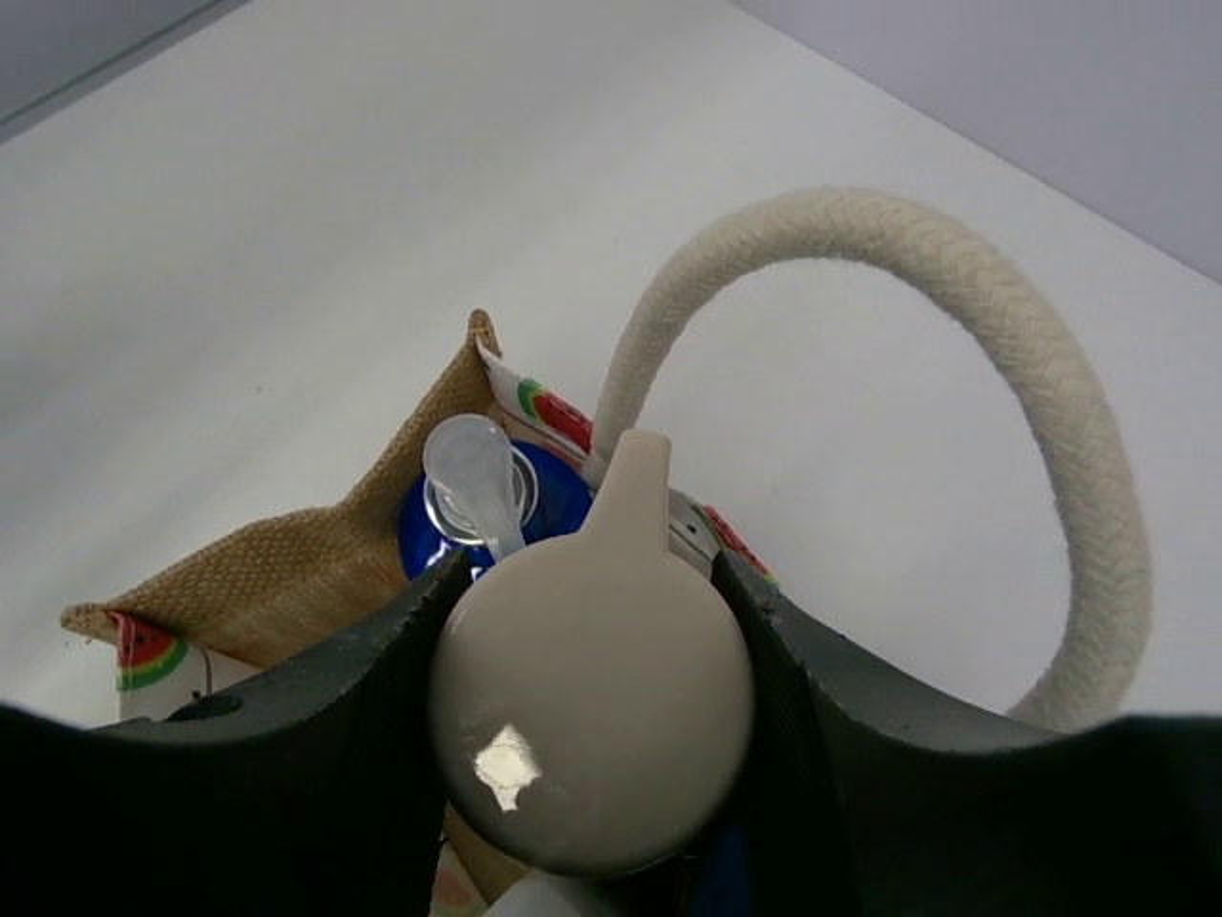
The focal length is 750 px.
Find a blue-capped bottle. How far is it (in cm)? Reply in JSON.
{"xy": [489, 495], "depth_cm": 16.2}
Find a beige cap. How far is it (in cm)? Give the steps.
Position in the image: (592, 702)
Endpoints: (532, 547), (651, 864)
Apparent span = sqrt((651 - 532)^2 + (864 - 547)^2) = 339 px
Physical span ≈ 4.7 cm
Depth = focal length * physical span / apparent span = 750 * 4.7 / 339 = 10.4 cm
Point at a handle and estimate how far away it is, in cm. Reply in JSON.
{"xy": [902, 237], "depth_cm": 9.8}
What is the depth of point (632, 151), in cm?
44.8
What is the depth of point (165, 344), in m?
0.396
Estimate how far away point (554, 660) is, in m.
0.106
